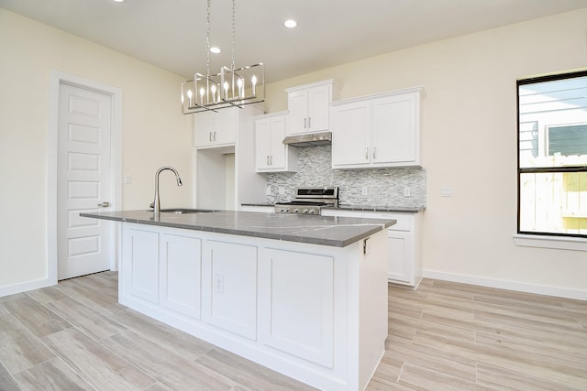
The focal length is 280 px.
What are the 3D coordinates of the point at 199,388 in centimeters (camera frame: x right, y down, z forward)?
(-52, 106, 156)

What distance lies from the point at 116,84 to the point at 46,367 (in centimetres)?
344

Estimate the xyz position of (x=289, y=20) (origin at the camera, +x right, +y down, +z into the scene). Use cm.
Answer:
(-4, -191, 309)

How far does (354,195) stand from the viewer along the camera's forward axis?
4.04 meters

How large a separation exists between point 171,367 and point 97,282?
224 centimetres

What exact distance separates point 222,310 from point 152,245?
89 cm

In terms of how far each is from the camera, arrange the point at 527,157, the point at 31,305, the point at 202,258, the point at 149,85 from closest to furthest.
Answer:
1. the point at 202,258
2. the point at 31,305
3. the point at 527,157
4. the point at 149,85

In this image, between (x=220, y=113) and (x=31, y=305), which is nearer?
(x=31, y=305)

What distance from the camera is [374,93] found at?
366cm

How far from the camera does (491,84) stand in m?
3.24

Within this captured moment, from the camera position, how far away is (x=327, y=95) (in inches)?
152

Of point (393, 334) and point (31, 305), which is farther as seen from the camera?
point (31, 305)

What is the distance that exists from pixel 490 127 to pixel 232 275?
3.26m

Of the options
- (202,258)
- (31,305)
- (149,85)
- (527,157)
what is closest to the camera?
(202,258)

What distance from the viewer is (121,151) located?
3.88 metres

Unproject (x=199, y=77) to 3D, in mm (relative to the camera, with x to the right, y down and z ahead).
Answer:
(-778, -979, 2346)

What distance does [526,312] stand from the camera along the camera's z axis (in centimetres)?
254

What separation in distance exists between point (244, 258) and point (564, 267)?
10.9 feet

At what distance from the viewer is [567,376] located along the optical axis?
5.44 feet

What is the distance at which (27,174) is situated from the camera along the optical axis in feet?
10.0

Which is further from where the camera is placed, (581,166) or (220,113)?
(220,113)

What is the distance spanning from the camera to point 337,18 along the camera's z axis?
120 inches

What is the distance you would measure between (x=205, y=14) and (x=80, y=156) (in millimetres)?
2326
